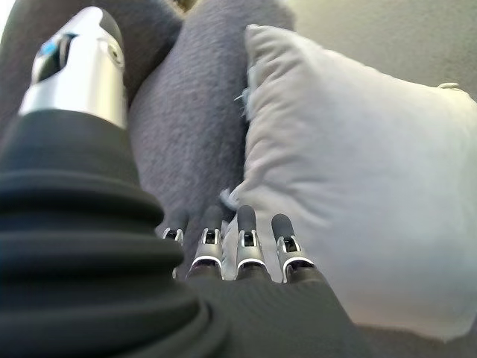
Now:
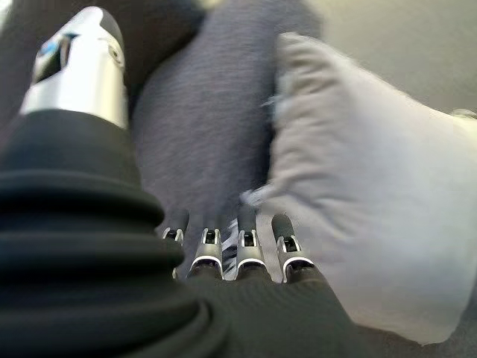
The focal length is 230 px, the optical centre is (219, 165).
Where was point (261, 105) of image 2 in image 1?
[232, 100]
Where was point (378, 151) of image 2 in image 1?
[347, 127]
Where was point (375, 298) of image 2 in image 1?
[371, 290]
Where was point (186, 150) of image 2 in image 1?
[164, 154]
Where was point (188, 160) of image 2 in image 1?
[165, 164]
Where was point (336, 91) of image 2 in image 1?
[298, 71]
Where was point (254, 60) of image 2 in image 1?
[218, 57]
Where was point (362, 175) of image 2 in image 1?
[332, 153]
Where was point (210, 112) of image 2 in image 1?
[183, 113]
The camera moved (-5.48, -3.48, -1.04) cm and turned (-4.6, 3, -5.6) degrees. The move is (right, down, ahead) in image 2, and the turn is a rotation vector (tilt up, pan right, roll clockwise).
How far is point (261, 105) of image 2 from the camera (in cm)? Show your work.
Same point in image 1: (232, 100)
Lens distortion: small
Without the rotation = (232, 100) rotated by (4.6, -3, 5.6) degrees = (227, 81)
Parallax in x = 227 − 261 = -34 px
Pixels from centre = 227 − 219 = 8 px
Depth = (focal length × move right − pixels from centre × move ahead) / parallax = (230 × (-5.48) − 8 × (-1.04)) / (-34) = (-1260.4 − (-8.32)) / (-34) = -1252.08 / (-34) = 36.8 cm
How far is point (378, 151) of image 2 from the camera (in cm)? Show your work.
Same point in image 1: (347, 127)
Lens distortion: small
Without the rotation = (347, 127) rotated by (4.6, -3, 5.6) degrees = (337, 121)
Parallax in x = 337 − 378 = -41 px
Pixels from centre = 337 − 219 = 118 px
Depth = (focal length × move right − pixels from centre × move ahead) / parallax = (230 × (-5.48) − 118 × (-1.04)) / (-41) = (-1260.4 − (-122.72)) / (-41) = -1137.68 / (-41) = 27.7 cm
